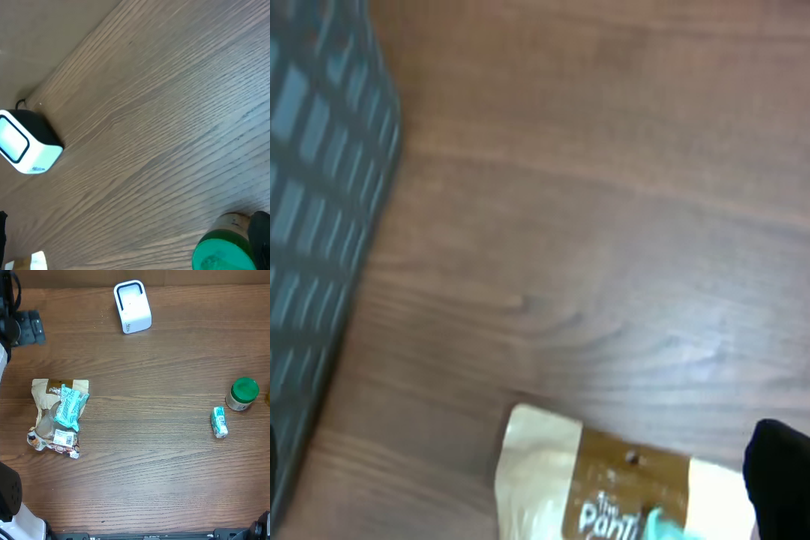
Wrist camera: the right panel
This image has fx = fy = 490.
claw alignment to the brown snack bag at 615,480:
Right: 0.066 m, down: 0.162 m.
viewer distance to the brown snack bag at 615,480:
0.283 m.
